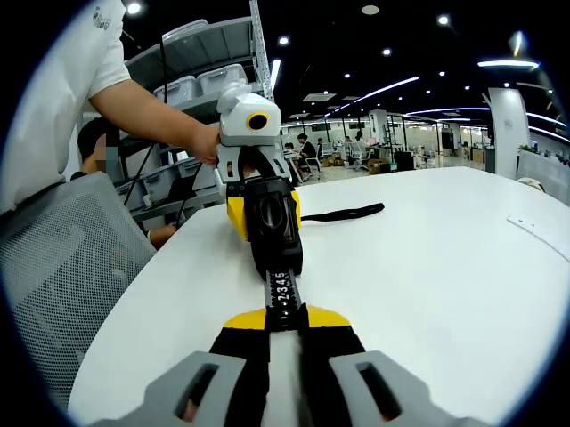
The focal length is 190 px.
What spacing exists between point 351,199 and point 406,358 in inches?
12.34

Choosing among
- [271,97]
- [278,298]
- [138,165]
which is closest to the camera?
[278,298]

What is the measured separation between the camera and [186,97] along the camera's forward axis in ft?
2.774

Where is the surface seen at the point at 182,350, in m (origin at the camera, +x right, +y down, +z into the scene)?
(-0.077, 0.094, 0.096)

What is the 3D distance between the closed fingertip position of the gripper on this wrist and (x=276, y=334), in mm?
25

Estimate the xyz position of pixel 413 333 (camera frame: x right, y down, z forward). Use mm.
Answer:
(79, 72, 83)

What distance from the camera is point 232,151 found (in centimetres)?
23.8

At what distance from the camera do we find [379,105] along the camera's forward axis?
4837 millimetres

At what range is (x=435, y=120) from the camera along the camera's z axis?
170.00 inches

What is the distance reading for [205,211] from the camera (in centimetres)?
47.4

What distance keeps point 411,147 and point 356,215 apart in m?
6.303

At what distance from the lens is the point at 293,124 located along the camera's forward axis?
18.118 feet

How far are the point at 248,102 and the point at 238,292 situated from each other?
21.1cm

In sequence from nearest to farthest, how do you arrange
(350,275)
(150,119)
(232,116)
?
1. (350,275)
2. (232,116)
3. (150,119)

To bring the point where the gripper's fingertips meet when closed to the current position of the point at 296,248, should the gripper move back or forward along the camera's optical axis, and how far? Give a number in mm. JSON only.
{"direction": "forward", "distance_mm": 36}

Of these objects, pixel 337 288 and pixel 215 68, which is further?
pixel 215 68

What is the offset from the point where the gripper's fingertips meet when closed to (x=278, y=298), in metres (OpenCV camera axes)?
(-0.011, -0.006, 0.001)

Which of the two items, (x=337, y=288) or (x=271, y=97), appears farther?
(x=271, y=97)

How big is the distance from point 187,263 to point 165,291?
0.188 feet

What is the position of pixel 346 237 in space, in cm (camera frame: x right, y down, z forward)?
(7.1, 2.1, 21.9)

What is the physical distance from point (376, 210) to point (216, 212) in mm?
351

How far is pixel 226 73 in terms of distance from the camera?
0.846 metres

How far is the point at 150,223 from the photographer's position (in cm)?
183.3

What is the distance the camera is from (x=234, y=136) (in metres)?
0.220

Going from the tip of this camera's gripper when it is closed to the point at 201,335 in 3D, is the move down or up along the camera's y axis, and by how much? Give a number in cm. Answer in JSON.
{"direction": "down", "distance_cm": 2.5}

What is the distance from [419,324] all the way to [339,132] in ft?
20.911

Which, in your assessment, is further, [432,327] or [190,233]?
[190,233]
